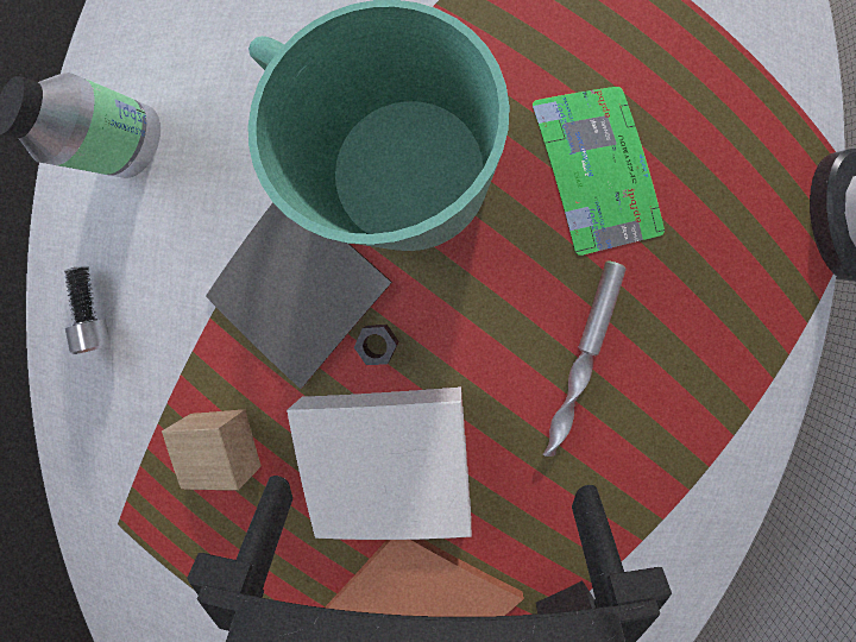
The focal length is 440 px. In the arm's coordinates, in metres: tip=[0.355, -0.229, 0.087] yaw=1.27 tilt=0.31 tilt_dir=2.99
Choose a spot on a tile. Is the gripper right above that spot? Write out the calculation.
Tile: pixel (295, 293)
Where the gripper would land: (440, 432)
Error right in the picture ≈ -0.081 m
Error up in the picture ≈ 0.064 m
Picture right, in the arm's axes = (cos(yaw), sin(yaw)) = (cos(1.27), sin(1.27)) = (0.296, 0.955)
Picture up, in the arm's axes = (-sin(yaw), cos(yaw)) = (-0.955, 0.296)
Move = error right × picture right + error up × picture up = -0.081 × (0.296, 0.955) + 0.064 × (-0.955, 0.296) = (-0.085, -0.058) m
Target = tip + move = (0.355, -0.229) + (-0.085, -0.058) = (0.270, -0.287) m
Length of the move = √((-0.085)² + (-0.058)²) = 0.103 m
Lined up (within 0.02 m)? 0.103 ≥ 0.02, so no
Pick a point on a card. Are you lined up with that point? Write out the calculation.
Card: pixel (599, 169)
Where the gripper would land: (440, 432)
Error right in the picture ≈ 0.079 m
Error up in the picture ≈ 0.134 m
Picture right, in the arm's axes = (cos(yaw), sin(yaw)) = (cos(1.27), sin(1.27)) = (0.296, 0.955)
Picture up, in the arm's axes = (-sin(yaw), cos(yaw)) = (-0.955, 0.296)
Move = error right × picture right + error up × picture up = 0.079 × (0.296, 0.955) + 0.134 × (-0.955, 0.296) = (-0.105, 0.115) m
Target = tip + move = (0.355, -0.229) + (-0.105, 0.115) = (0.250, -0.114) m
Length of the move = √((-0.105)² + 0.115²) = 0.156 m
Lined up (within 0.02 m)? 0.156 ≥ 0.02, so no
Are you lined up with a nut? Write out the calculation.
Nut: pixel (367, 353)
Where the gripper would land: (440, 432)
Error right in the picture ≈ -0.040 m
Error up in the picture ≈ 0.034 m
Picture right, in the arm's axes = (cos(yaw), sin(yaw)) = (cos(1.27), sin(1.27)) = (0.296, 0.955)
Picture up, in the arm's axes = (-sin(yaw), cos(yaw)) = (-0.955, 0.296)
Move = error right × picture right + error up × picture up = -0.040 × (0.296, 0.955) + 0.034 × (-0.955, 0.296) = (-0.044, -0.028) m
Target = tip + move = (0.355, -0.229) + (-0.044, -0.028) = (0.311, -0.257) m
Length of the move = √((-0.044)² + (-0.028)²) = 0.052 m
Lined up (within 0.02 m)? 0.052 ≥ 0.02, so no
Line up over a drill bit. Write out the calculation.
Drill bit: pixel (587, 350)
Where the gripper would land: (440, 432)
Error right in the picture ≈ 0.072 m
Error up in the picture ≈ 0.040 m
Picture right, in the arm's axes = (cos(yaw), sin(yaw)) = (cos(1.27), sin(1.27)) = (0.296, 0.955)
Picture up, in the arm's axes = (-sin(yaw), cos(yaw)) = (-0.955, 0.296)
Move = error right × picture right + error up × picture up = 0.072 × (0.296, 0.955) + 0.040 × (-0.955, 0.296) = (-0.017, 0.081) m
Target = tip + move = (0.355, -0.229) + (-0.017, 0.081) = (0.338, -0.148) m
Length of the move = √((-0.017)² + 0.081²) = 0.083 m
Lined up already (within 0.02 m)? 0.083 ≥ 0.02, so no
